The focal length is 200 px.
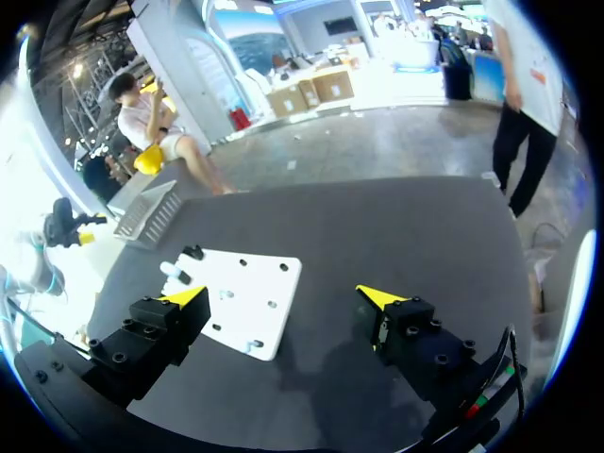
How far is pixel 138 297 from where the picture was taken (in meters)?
0.39

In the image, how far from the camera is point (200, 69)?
2.43 m

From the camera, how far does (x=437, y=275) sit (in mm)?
200

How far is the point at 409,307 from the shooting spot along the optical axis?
7.1 centimetres

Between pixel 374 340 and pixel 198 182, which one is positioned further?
pixel 198 182

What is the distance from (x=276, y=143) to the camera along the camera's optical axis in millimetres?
2482

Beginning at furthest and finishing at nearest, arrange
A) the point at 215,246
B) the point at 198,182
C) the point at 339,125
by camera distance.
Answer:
the point at 339,125, the point at 198,182, the point at 215,246

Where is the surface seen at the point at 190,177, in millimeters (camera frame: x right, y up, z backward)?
(-631, 268, -1140)

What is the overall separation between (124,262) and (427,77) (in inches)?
175.58

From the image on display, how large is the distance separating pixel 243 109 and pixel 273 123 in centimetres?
80.0

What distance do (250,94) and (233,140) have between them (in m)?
0.91

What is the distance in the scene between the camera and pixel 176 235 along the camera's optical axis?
19.56 inches

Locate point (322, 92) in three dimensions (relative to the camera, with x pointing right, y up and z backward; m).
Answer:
(0.502, 1.980, -2.607)

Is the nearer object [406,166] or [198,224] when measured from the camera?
[198,224]

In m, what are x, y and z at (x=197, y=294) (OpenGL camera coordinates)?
(-0.046, -0.037, -0.087)

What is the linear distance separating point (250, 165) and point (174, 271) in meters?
2.14

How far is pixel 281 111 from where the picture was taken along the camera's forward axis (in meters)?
2.94

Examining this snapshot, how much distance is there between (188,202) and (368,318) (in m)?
0.65

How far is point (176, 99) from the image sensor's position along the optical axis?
2654 millimetres

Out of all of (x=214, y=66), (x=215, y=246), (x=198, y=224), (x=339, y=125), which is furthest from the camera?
(x=214, y=66)

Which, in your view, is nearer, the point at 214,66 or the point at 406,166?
the point at 406,166

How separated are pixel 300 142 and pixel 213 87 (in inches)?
82.90

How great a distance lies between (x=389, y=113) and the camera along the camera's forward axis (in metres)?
2.02
